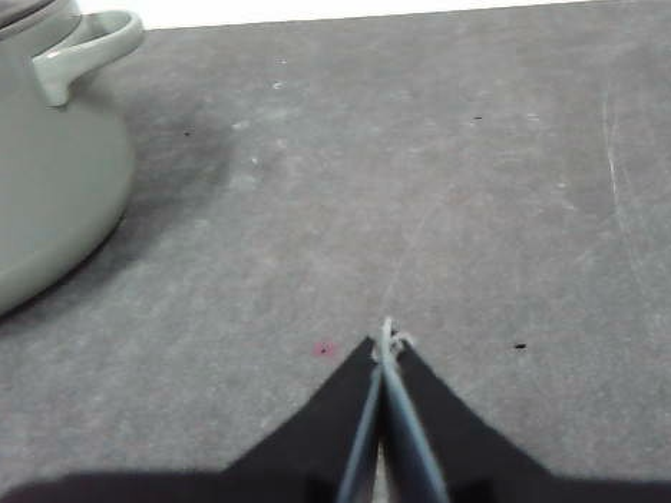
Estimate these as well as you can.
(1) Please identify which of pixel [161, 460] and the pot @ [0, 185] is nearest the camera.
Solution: Pixel [161, 460]
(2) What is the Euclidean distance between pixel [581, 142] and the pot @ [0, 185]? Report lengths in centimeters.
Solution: 34.6 centimeters
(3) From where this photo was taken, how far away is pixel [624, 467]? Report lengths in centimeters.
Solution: 23.1 centimeters
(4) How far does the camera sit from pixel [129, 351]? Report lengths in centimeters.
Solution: 31.3 centimeters
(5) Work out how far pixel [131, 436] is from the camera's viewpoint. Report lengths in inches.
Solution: 10.7 inches
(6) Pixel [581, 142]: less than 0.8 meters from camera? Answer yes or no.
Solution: Yes
